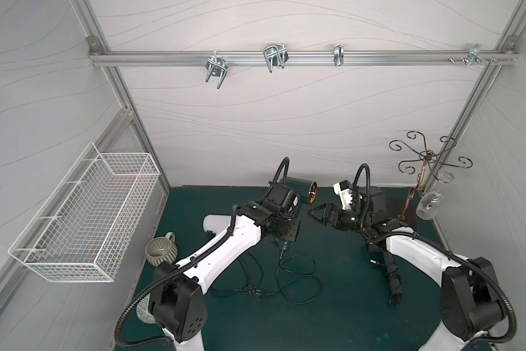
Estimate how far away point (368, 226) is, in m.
0.707
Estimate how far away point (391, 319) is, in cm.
88.7
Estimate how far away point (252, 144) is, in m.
1.096
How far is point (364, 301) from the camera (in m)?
0.907
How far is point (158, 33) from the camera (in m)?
0.802
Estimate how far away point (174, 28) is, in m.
0.791
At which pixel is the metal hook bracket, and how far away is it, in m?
(214, 63), 0.796 m
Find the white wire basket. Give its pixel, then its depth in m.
(87, 229), 0.701 m
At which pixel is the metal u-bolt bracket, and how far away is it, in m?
(276, 55), 0.790 m
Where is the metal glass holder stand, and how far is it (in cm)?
(430, 160), 88.6 cm
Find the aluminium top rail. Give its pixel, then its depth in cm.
(98, 58), 79.1 cm
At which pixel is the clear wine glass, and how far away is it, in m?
(428, 204), 0.874 m
